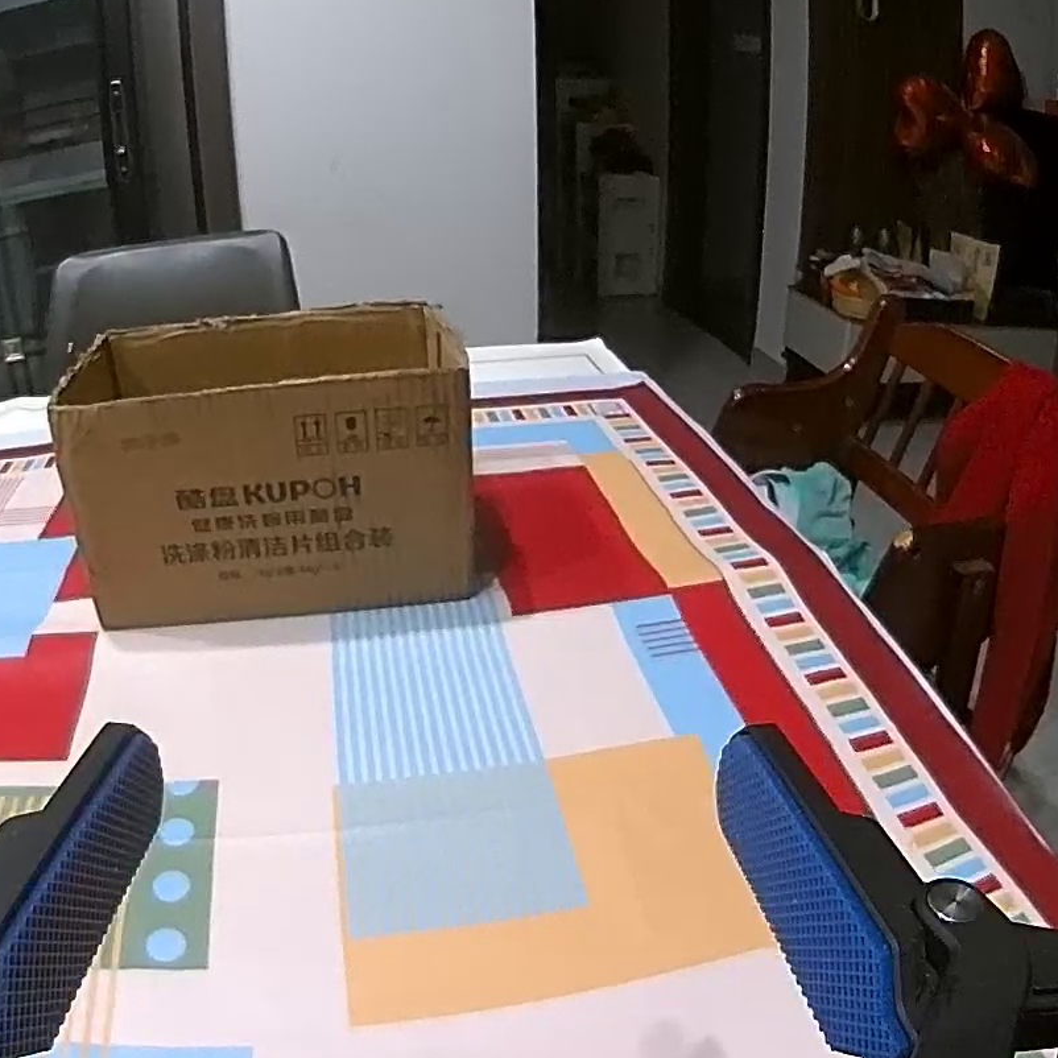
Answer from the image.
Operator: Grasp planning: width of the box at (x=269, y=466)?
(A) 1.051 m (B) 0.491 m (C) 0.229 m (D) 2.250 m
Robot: C
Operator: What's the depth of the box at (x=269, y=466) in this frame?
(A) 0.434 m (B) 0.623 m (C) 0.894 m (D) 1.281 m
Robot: A
